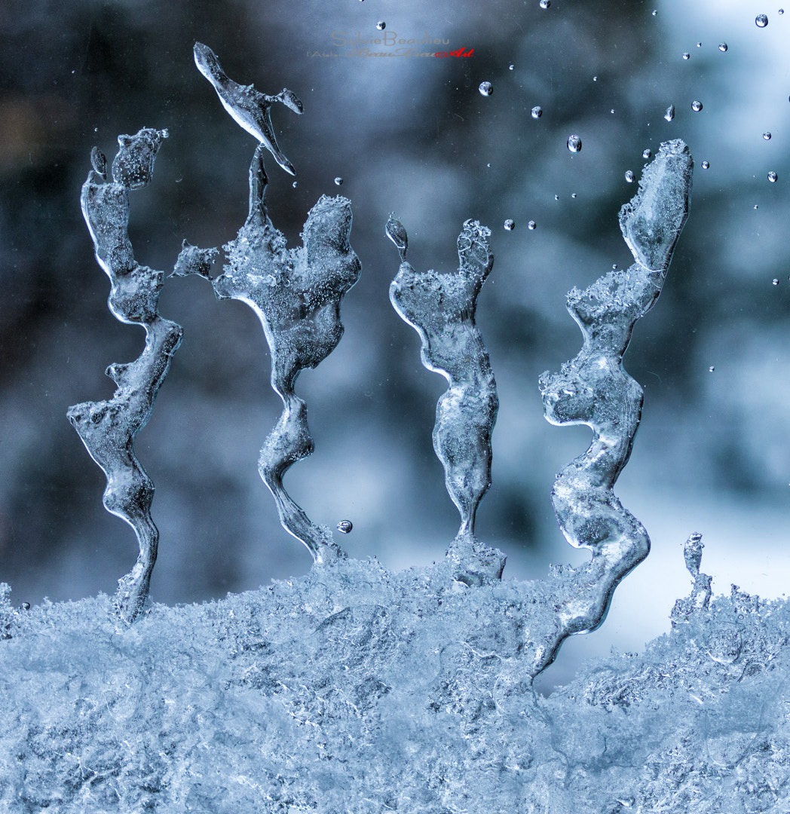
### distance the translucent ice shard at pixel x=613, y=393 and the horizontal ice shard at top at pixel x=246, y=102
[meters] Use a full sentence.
Between the translucent ice shard at pixel x=613, y=393 and the horizontal ice shard at top at pixel x=246, y=102, the distance is 0.073 m.

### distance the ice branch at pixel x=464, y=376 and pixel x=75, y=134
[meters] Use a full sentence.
Between the ice branch at pixel x=464, y=376 and pixel x=75, y=134, the distance is 0.081 m.

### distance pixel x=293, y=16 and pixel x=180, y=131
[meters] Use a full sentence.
Between pixel x=293, y=16 and pixel x=180, y=131, the distance is 0.027 m.

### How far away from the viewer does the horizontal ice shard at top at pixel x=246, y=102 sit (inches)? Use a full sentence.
In this image, the depth of the horizontal ice shard at top at pixel x=246, y=102 is roughly 8.5 in.

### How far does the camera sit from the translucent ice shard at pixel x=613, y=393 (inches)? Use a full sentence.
The distance from the camera to the translucent ice shard at pixel x=613, y=393 is 8.0 in.

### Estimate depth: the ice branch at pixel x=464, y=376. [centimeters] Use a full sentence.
The range from the camera to the ice branch at pixel x=464, y=376 is 20.8 cm.

